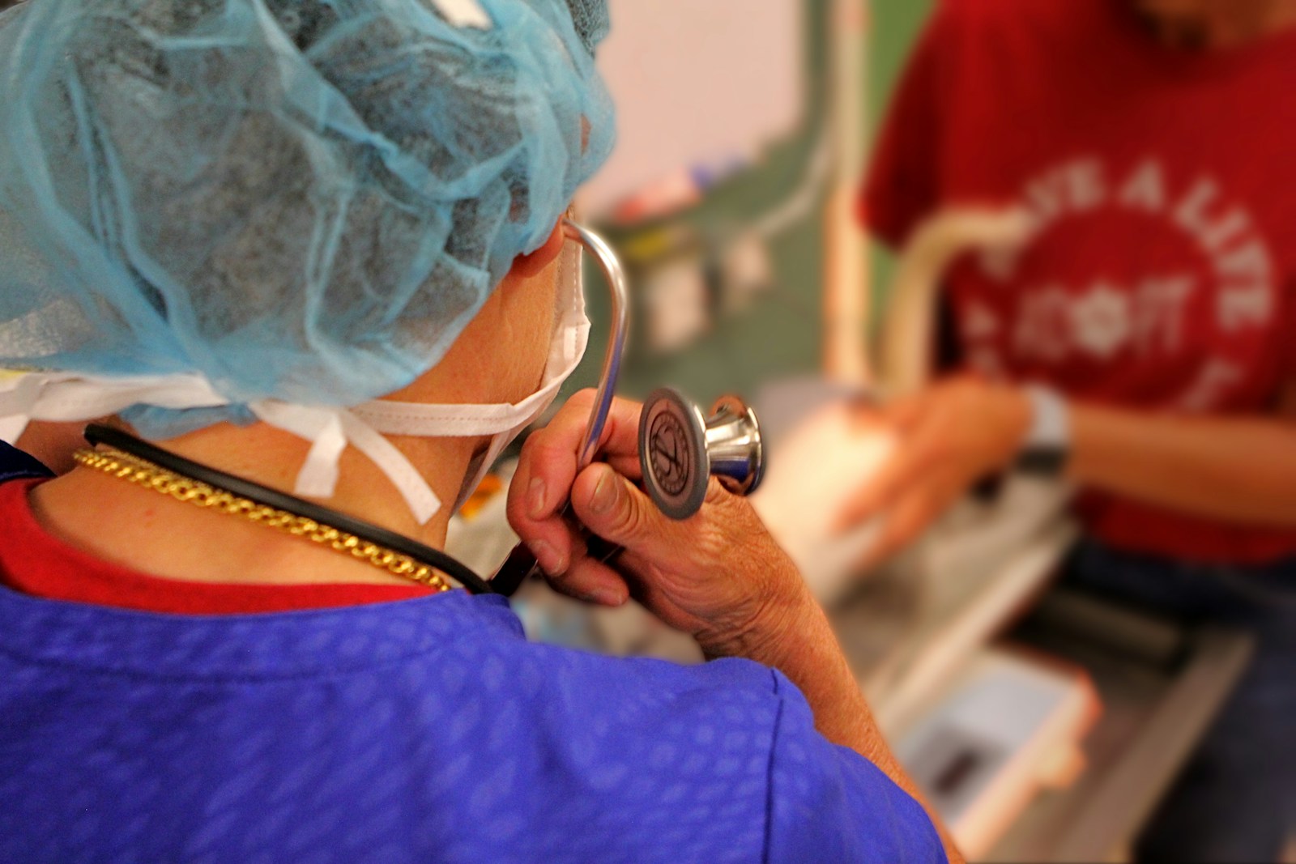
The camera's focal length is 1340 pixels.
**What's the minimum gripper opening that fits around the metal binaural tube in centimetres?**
roughly 0.5 cm

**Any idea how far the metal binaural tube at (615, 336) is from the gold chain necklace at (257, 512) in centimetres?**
roughly 13.6 cm

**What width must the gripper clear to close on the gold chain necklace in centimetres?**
roughly 0.5 cm

